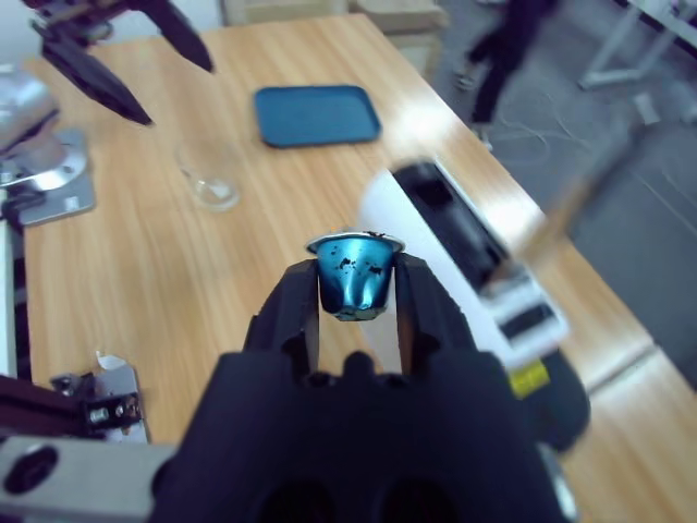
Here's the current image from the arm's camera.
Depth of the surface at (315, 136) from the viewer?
The distance from the camera to the surface at (315, 136) is 61.8cm.
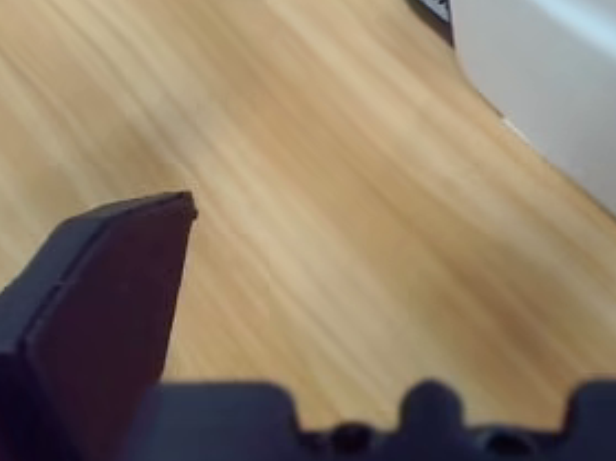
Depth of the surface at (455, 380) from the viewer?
The distance from the camera to the surface at (455, 380) is 36.4cm.
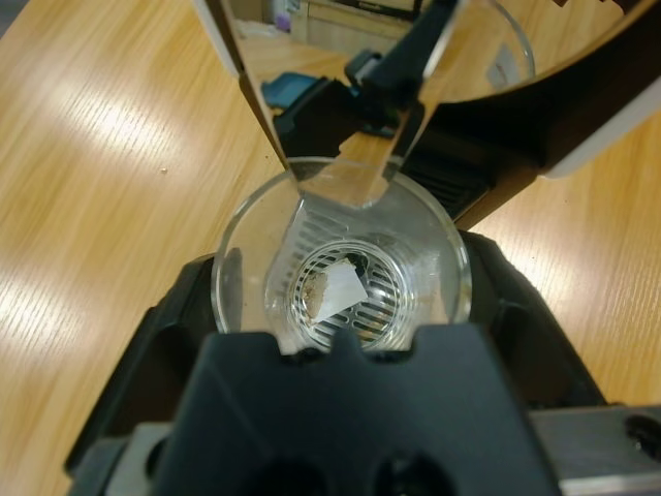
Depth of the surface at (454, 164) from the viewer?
The distance from the camera to the surface at (454, 164) is 8.5cm.
